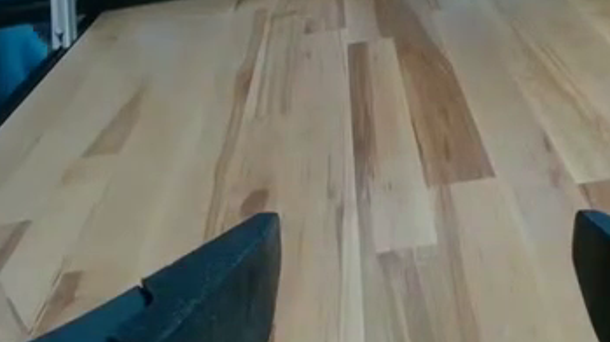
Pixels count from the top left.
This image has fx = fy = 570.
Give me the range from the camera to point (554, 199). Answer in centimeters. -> 31.7 centimeters
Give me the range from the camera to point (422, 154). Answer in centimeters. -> 37.7 centimeters
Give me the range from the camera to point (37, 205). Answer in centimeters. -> 42.8 centimeters
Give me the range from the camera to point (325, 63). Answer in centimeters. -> 51.4 centimeters
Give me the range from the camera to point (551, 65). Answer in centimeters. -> 43.5 centimeters
